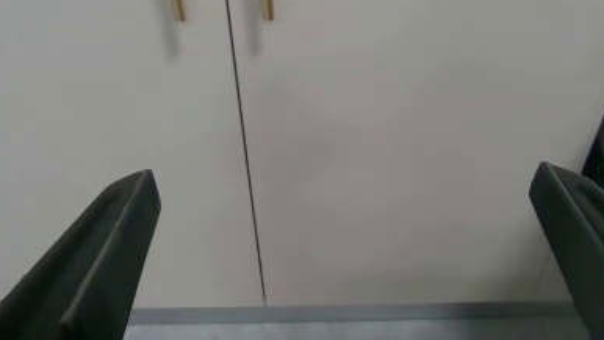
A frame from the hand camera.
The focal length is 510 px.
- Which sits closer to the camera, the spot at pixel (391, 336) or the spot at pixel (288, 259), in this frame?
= spot at pixel (288, 259)
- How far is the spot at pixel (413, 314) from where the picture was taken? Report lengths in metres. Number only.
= 0.834
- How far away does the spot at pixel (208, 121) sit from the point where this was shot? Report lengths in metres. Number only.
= 0.557
